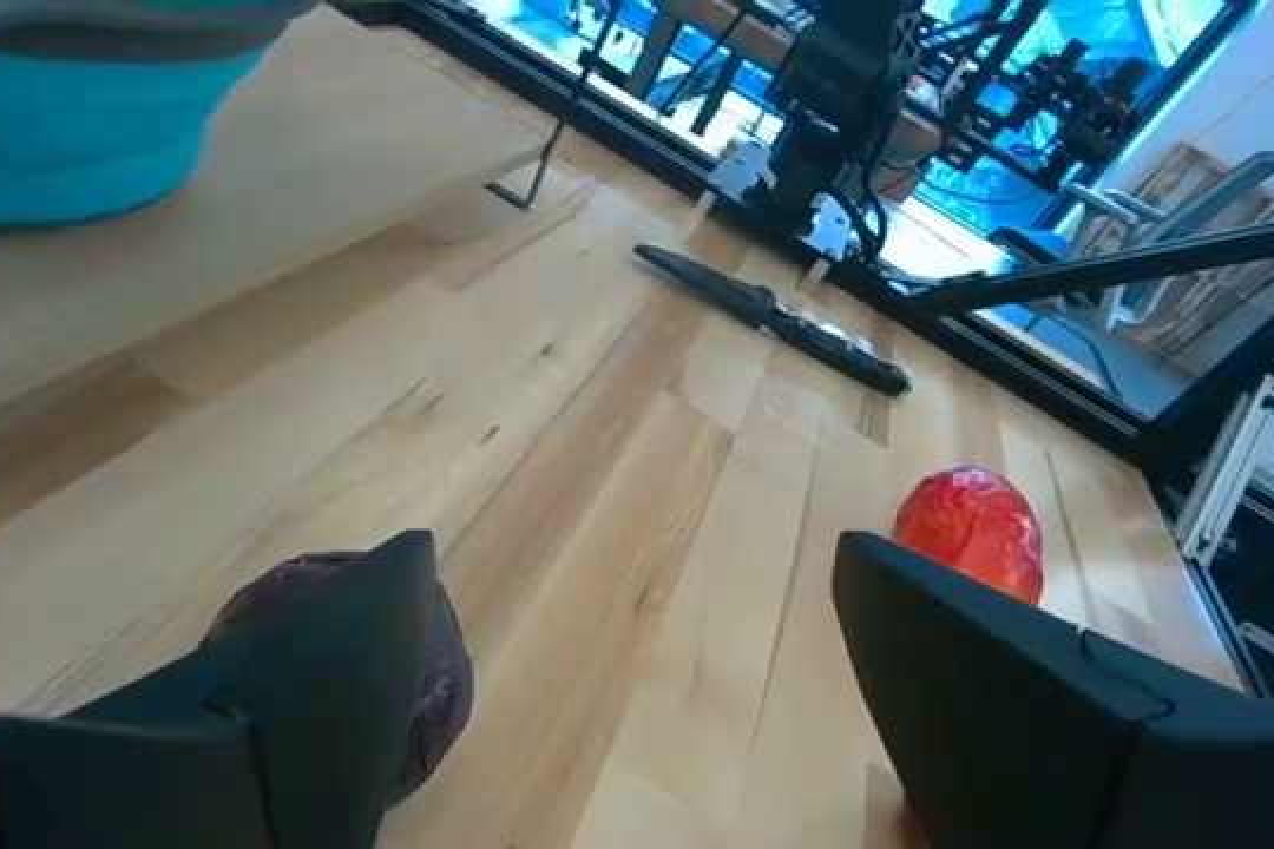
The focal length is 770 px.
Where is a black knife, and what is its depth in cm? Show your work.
Position in the image: (734, 295)
Opposite edges: (636, 245), (909, 384)
Size in pixels = √((909 − 636)² + (384 − 245)²) = 306 px
Real size ≈ 20.4 cm
Distance from the camera = focal length × real size / size in pixels = 770 × 20.4 / 306 = 51.3 cm
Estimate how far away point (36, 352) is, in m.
0.195
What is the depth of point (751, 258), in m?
0.594
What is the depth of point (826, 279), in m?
0.629
